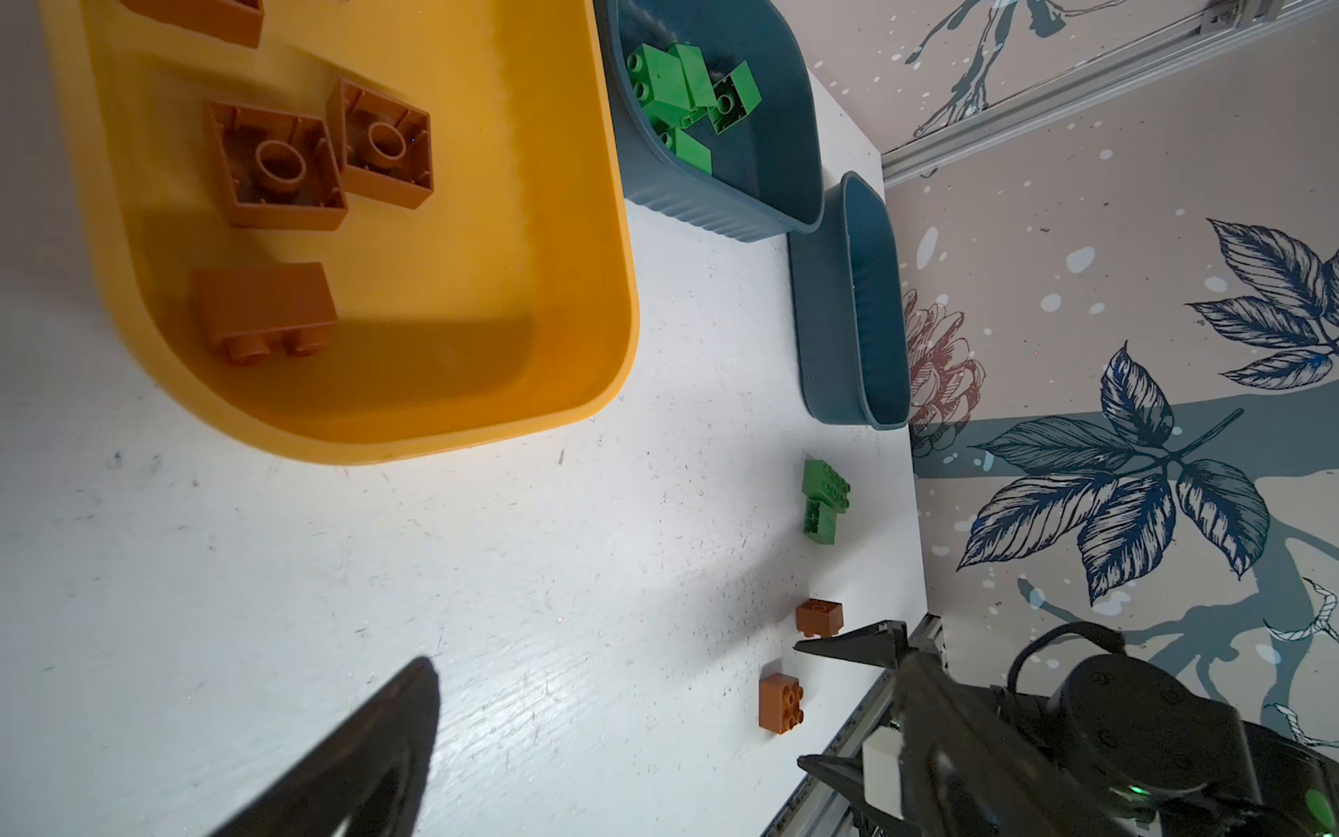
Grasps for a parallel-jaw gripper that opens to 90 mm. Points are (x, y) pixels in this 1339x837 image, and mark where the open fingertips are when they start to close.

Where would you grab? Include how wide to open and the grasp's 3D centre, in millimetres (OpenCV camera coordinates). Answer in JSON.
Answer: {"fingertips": [[273, 72], [374, 252]], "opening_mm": 63, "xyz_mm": [-130, -86, 179]}

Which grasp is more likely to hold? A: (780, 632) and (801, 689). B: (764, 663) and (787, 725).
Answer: B

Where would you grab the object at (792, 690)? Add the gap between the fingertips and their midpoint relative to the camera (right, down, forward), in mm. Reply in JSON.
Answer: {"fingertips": [[766, 761], [778, 643]], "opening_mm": 80, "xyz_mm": [85, 221, 381]}

